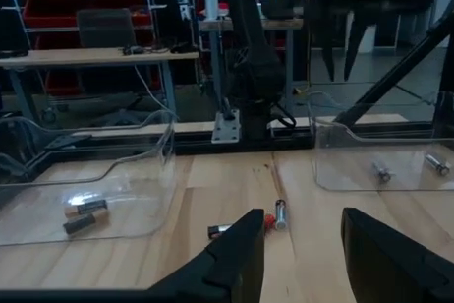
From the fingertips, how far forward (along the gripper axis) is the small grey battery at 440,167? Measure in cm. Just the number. 35.1
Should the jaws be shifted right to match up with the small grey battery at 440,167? yes
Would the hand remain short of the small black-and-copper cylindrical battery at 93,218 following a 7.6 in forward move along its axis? yes
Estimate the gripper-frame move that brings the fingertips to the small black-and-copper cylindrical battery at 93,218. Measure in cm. 22.8 left, 13.6 down, 24.4 forward
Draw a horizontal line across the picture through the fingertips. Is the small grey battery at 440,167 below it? no
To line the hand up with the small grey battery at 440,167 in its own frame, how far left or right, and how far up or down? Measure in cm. 24.3 right, 10.8 down
